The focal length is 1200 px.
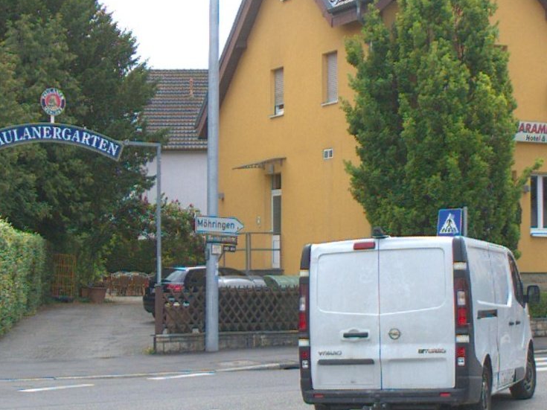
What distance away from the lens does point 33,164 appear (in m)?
36.1

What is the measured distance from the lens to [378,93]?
28551 millimetres

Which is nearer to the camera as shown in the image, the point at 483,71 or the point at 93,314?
the point at 483,71

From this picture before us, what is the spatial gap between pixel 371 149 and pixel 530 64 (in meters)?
6.15

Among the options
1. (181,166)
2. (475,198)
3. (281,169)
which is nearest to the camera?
(475,198)

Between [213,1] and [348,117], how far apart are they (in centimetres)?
545

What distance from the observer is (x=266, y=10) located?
1389 inches

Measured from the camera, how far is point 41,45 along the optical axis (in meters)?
38.4

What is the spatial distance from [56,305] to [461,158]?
1582cm

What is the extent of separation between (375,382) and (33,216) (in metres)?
25.7

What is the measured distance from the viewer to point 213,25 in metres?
24.5

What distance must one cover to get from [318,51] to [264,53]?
3.00 m

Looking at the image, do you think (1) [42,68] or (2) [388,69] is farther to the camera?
(1) [42,68]

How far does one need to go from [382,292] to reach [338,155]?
19.8 meters

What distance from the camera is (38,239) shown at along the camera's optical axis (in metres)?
33.7

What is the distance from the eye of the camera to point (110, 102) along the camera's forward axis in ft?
137

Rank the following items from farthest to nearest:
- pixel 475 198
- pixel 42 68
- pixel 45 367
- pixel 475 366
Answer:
pixel 42 68 > pixel 475 198 > pixel 45 367 > pixel 475 366

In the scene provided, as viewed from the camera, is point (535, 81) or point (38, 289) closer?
point (535, 81)

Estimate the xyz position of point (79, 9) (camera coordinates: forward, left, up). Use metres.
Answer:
(39.82, 6.41, 6.16)

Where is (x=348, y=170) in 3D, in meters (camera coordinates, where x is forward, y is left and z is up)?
(28.88, -1.79, 0.78)

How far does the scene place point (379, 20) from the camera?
1146 inches

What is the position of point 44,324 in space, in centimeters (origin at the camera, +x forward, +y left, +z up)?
(3077, 592, -295)

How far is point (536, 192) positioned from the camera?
107ft
